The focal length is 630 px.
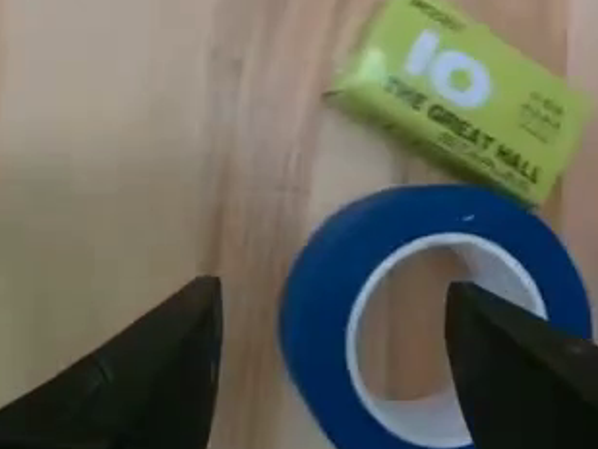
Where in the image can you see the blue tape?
(432, 333)

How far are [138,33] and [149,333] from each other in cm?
7.8

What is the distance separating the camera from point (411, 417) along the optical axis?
12.9 centimetres

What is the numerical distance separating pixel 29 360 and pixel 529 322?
0.330ft

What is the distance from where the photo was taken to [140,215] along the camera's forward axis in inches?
5.36

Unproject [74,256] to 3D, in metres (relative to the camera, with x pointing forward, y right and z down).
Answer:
(0.134, -0.048, 0.007)

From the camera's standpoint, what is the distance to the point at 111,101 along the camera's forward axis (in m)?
0.134

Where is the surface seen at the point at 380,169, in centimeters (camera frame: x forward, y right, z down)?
(14.6, 1.9, -1.3)

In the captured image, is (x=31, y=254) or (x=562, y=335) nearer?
(x=562, y=335)

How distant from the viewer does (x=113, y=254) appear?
0.135m

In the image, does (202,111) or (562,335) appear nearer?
(562,335)

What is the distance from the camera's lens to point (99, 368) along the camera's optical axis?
0.240 feet

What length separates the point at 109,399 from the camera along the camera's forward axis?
66 millimetres

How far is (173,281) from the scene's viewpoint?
13.8cm

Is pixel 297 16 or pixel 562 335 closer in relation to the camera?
pixel 562 335

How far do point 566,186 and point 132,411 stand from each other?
0.126m

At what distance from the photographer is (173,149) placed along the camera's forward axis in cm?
13.7
